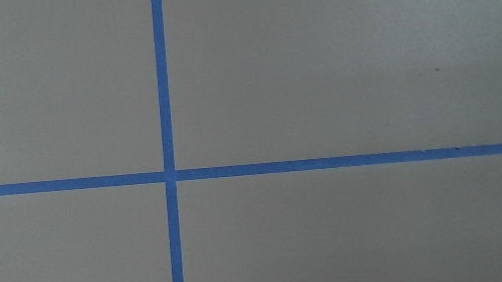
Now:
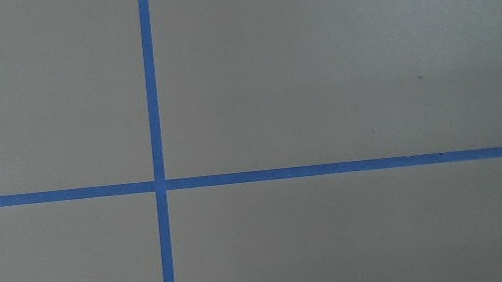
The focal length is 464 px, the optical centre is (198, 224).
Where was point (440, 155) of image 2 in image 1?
[456, 150]
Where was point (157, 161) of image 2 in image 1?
[167, 151]
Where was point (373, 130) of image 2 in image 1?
[388, 123]
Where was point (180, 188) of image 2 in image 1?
[190, 179]
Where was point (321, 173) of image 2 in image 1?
[335, 166]
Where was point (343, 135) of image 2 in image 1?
[358, 128]
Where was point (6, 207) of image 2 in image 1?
[12, 195]
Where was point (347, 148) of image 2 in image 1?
[362, 141]
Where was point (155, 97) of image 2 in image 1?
[166, 86]
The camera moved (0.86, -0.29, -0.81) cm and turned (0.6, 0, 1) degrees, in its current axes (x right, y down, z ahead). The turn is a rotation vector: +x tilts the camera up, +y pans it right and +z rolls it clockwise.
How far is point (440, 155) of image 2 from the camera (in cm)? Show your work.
Match in image 1: (456, 150)
Lens distortion: small
With the camera's turn undone = (456, 150) rotated by (-0.6, 0, -1) degrees = (454, 150)
Disparity in x = 454 - 440 = 14 px
Pixels from centre = 454 - 198 = 256 px
Depth = (focal length · move right - pixels from centre · move ahead) / disparity = (464 · 0.86 - 256 · (-0.81)) / 14 = (399.04 - (-207.36)) / 14 = 606.4 / 14 = 43.3 cm
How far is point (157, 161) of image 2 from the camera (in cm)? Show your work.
Match in image 1: (167, 151)
Lens distortion: small
With the camera's turn undone = (167, 151) rotated by (-0.6, 0, -1) degrees = (166, 157)
Disparity in x = 166 - 157 = 9 px, too small to triangulate
Depth by eye ≈ 43.5 cm
